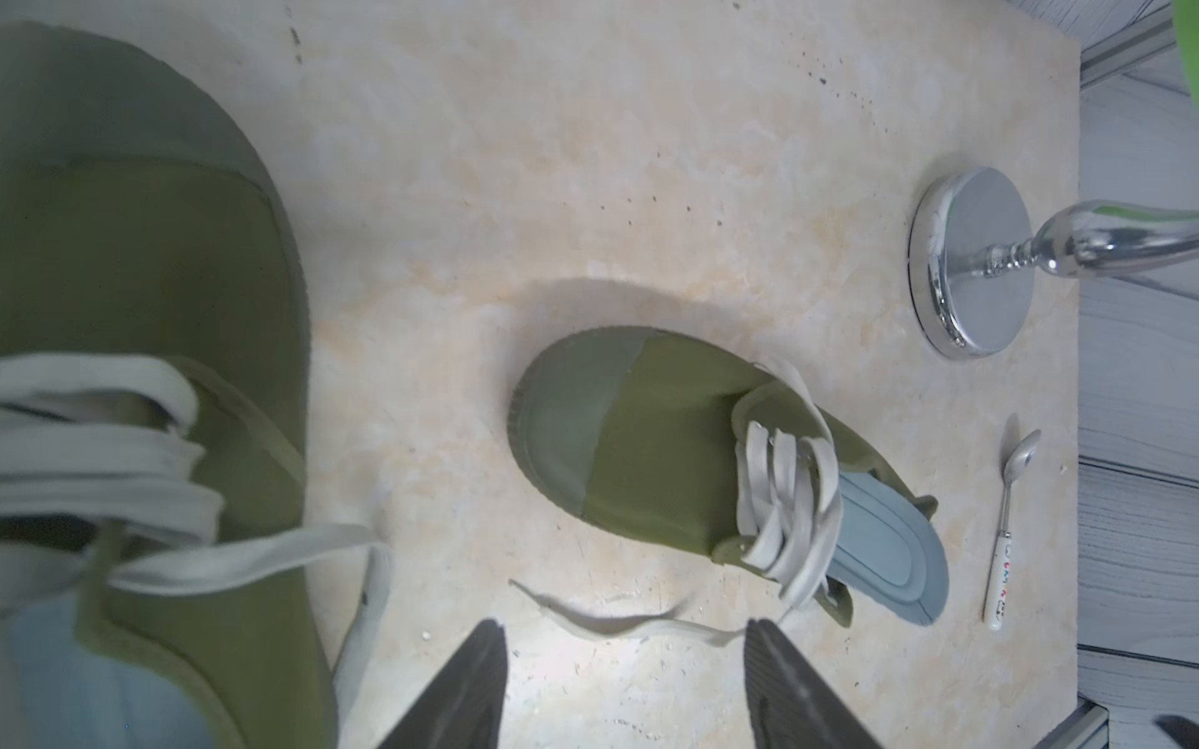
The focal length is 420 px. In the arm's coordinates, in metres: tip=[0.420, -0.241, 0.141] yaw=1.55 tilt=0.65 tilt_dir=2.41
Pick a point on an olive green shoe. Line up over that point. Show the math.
Olive green shoe: pixel (680, 445)
Where the gripper would land: (499, 507)
Gap right in the image ≈ 0.072 m
Gap up in the image ≈ 0.030 m
Image right, in the arm's axes = (cos(yaw), sin(yaw)) = (cos(1.55), sin(1.55)) = (0.021, 1.000)
Image up, in the arm's axes = (-sin(yaw), cos(yaw)) = (-1.000, 0.021)
Move = gap right · image right + gap up · image up = 0.072 · (0.021, 1.000) + 0.030 · (-1.000, 0.021) = (-0.028, 0.073) m
Target = tip + move = (0.420, -0.241) + (-0.028, 0.073) = (0.392, -0.168) m
Distance to move = √((-0.028)² + 0.073²) = 0.078 m
Already lined up (within 0.02 m)? 0.078 ≥ 0.02, so no
